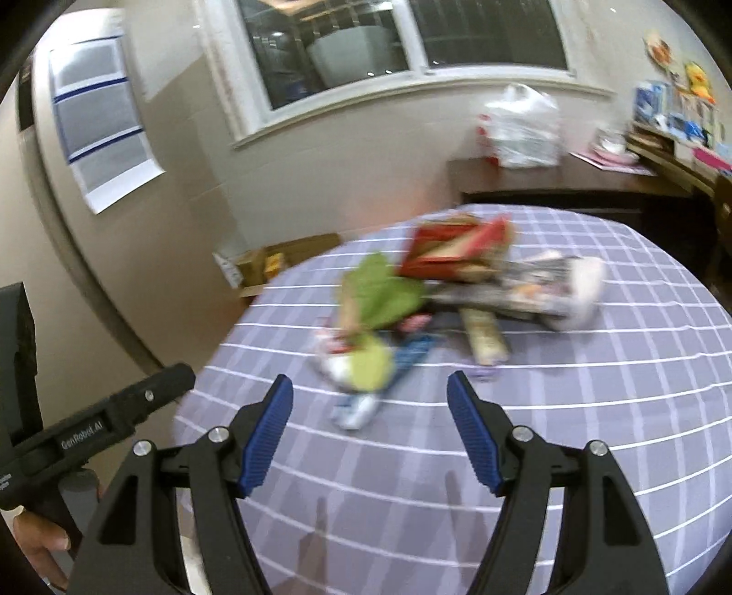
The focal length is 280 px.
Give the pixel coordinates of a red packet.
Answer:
[449, 252]

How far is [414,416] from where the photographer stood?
0.171 meters

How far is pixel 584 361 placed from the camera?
0.517ft

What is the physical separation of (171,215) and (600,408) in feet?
3.379

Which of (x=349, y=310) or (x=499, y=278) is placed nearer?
(x=499, y=278)

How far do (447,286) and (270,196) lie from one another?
1.143 metres

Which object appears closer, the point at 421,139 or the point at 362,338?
the point at 362,338

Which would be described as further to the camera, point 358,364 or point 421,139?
point 421,139

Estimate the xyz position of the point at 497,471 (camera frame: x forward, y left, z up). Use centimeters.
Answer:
(6.1, -3.5, -4.5)

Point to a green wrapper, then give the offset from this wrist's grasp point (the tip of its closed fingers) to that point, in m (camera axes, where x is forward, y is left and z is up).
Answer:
[384, 293], offset (0.091, -0.011, 0.047)

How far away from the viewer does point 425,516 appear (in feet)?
0.392

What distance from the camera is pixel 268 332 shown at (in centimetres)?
27.8

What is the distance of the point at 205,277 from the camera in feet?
2.800

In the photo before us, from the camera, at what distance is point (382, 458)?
0.505 feet

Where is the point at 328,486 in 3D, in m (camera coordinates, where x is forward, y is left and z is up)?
(0.146, 0.025, -0.110)

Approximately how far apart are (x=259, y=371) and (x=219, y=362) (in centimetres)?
6.2

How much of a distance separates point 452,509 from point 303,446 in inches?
4.15

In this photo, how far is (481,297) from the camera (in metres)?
0.182

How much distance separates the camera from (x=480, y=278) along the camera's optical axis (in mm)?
185

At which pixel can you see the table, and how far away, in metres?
(571, 412), 0.135 metres
